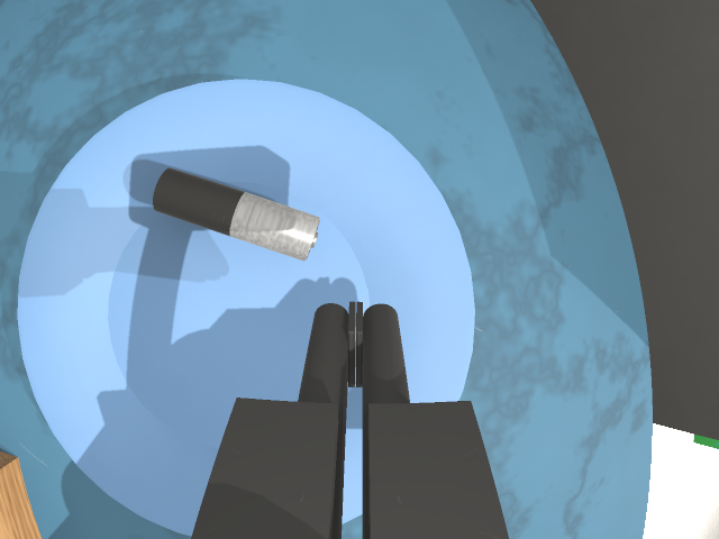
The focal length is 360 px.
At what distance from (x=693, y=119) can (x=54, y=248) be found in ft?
1.906

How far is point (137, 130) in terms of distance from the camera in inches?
4.96

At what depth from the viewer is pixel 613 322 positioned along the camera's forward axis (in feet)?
0.650

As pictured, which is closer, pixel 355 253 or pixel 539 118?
pixel 355 253

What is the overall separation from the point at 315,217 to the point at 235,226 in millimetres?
30

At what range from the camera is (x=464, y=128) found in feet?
0.587

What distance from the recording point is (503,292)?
0.581 ft

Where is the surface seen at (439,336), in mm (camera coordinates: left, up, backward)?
(-35, -29, -152)

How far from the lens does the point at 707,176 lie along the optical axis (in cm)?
28.0

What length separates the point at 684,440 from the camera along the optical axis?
1135 mm

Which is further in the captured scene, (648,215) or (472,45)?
(648,215)

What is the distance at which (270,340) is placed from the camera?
14.5 cm

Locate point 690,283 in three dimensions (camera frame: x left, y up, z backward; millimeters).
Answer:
(-447, -19, -340)

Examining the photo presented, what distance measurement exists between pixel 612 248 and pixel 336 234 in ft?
0.616

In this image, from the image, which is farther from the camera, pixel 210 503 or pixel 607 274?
pixel 607 274

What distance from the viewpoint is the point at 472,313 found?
0.500ft

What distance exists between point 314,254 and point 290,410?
0.093m

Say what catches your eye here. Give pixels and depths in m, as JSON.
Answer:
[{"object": "plate", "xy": [218, 307], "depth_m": 0.141}, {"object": "battery", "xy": [236, 213], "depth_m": 0.125}]
